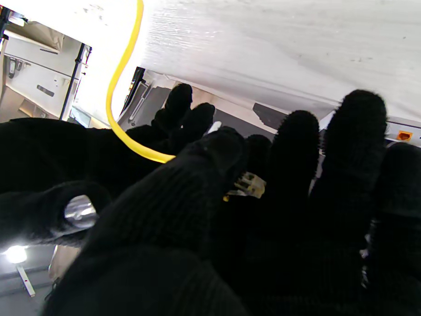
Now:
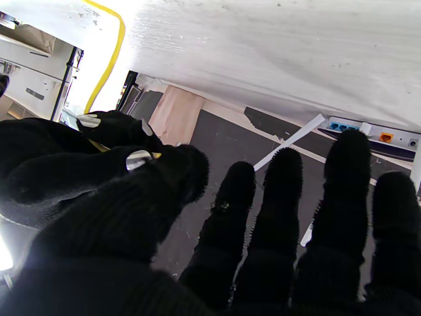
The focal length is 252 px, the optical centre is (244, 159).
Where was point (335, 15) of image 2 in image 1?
[360, 4]
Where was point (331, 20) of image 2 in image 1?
[354, 9]
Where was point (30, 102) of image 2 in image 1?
[40, 99]
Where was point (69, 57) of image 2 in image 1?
[77, 53]
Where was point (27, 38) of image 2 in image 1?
[36, 35]
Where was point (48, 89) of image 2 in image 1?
[58, 85]
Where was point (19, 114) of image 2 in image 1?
[30, 111]
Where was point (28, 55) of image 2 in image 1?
[38, 52]
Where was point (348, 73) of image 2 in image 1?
[369, 69]
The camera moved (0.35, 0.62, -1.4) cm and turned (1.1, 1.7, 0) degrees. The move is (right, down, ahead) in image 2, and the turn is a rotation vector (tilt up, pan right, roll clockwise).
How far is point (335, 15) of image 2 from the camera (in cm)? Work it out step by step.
In image 1: (360, 4)
Lens distortion: small
Without the rotation = (360, 4) rotated by (-1.1, -1.7, 0) degrees = (350, 13)
Disparity in x = 350 - 335 = 15 px
Pixels from centre = 350 - 244 = 106 px
Depth = (focal length × move right - pixels from centre × move ahead) / disparity = (252 × 0.35 - 106 × (-1.4)) / 15 = (88.2 - (-148.4)) / 15 = 236.6 / 15 = 15.8 cm
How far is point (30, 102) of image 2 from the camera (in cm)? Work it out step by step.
In image 1: (40, 99)
Lens distortion: small
Without the rotation = (40, 99) rotated by (-1.1, -1.7, 0) degrees = (28, 103)
Disparity in x = 28 - 30 = -2 px, too small to triangulate
Depth ≈ 187.8 cm
